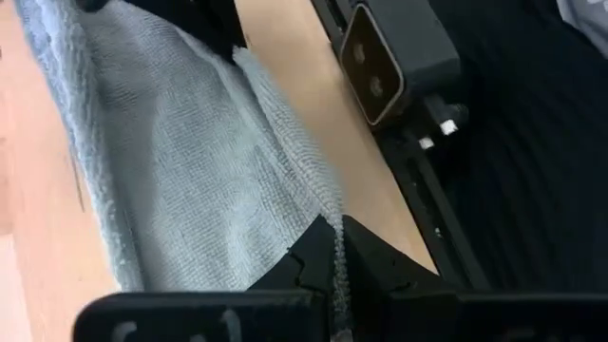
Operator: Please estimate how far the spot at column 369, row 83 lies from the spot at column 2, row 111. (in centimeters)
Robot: 20.2 cm
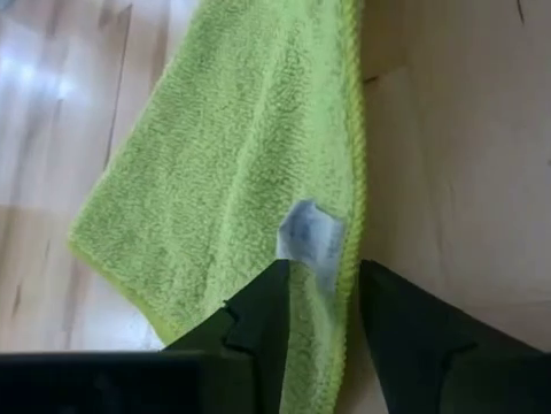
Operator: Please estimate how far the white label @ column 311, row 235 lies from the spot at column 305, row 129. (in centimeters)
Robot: 3.9 cm
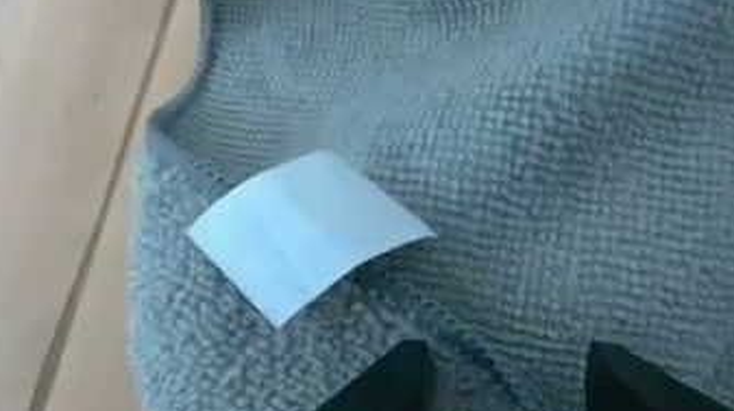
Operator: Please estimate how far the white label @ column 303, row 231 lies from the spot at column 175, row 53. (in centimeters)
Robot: 8.8 cm
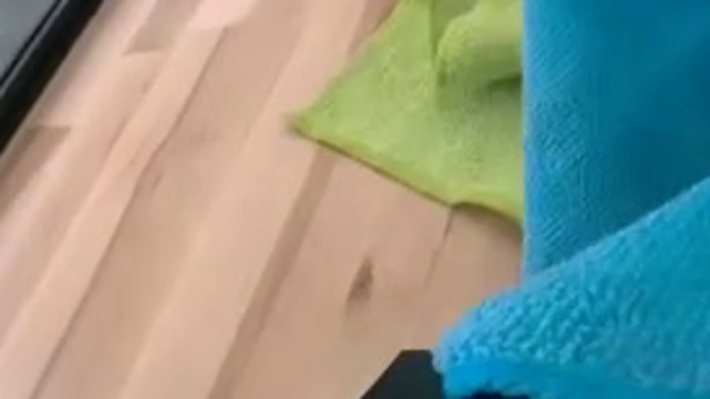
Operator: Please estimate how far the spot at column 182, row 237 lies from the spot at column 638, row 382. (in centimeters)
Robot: 30.5 cm
